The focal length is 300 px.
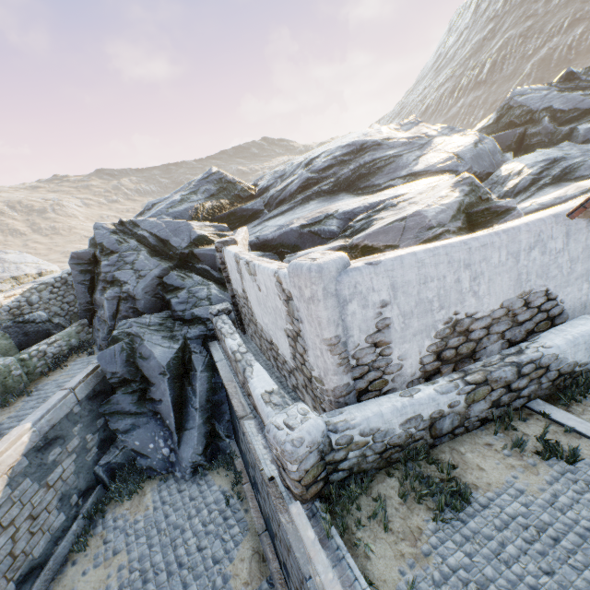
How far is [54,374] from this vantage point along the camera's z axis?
1045cm

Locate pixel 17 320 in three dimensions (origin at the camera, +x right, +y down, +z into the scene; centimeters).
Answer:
(-1030, 94, 1093)

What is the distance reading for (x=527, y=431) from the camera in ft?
14.9

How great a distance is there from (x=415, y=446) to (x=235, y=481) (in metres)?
6.18

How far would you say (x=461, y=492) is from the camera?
388cm

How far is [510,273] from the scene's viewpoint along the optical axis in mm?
4750

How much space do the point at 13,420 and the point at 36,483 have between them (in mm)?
1925

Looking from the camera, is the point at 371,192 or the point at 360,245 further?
the point at 371,192

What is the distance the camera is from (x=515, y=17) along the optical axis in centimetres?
7506

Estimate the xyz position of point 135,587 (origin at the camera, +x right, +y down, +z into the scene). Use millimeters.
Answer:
(-3584, 6596, 6648)

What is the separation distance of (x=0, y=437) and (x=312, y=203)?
15022 millimetres

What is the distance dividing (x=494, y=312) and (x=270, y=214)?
14.1 m

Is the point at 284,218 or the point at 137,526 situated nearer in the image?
the point at 137,526

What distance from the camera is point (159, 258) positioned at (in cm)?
1191

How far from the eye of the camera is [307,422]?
4062 mm

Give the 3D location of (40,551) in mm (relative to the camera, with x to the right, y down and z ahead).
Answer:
(-6214, 6259, 7191)

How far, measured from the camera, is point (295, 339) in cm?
519

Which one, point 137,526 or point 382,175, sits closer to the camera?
point 137,526

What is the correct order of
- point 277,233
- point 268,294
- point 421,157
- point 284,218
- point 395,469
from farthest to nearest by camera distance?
point 421,157 > point 284,218 > point 277,233 > point 268,294 > point 395,469

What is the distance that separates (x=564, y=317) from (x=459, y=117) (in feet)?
302

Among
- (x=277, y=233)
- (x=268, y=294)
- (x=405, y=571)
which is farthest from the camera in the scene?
(x=277, y=233)

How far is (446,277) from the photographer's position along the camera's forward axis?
4457 millimetres

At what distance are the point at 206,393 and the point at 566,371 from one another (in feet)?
29.8
